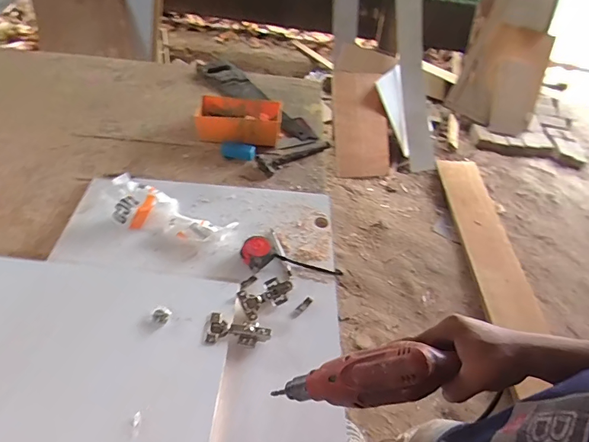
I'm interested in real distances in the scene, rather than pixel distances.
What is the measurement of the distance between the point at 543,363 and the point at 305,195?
67.8 centimetres

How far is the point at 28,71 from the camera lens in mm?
1356

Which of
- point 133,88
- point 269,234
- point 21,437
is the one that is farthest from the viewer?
point 133,88

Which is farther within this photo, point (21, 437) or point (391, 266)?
point (391, 266)

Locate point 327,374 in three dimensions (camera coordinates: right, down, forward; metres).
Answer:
(0.041, 0.189, 0.495)

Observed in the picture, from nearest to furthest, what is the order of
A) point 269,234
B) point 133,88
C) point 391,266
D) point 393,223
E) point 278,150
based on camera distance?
point 269,234 < point 278,150 < point 133,88 < point 391,266 < point 393,223

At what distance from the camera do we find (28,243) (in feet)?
2.853

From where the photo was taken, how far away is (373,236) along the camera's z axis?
2.205 metres

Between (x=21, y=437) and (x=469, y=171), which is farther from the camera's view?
(x=469, y=171)

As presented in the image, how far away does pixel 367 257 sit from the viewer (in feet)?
6.868

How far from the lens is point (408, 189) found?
2510 millimetres

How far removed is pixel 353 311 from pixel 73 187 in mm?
1303

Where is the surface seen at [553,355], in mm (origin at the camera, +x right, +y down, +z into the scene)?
(284, 148, 439)

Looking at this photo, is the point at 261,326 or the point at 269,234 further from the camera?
the point at 269,234

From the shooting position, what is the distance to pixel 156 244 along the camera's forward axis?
0.857 m

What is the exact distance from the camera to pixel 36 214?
36.67 inches

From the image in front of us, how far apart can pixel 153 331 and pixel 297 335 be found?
25.7 cm

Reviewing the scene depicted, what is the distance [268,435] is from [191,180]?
66.1 centimetres

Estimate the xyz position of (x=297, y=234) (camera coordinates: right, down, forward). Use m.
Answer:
(0.008, 0.032, 0.929)

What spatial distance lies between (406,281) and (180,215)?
140.6 cm

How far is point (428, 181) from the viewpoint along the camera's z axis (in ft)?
8.474

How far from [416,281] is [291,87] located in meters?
1.140

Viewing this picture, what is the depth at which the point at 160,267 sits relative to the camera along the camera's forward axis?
0.821 m
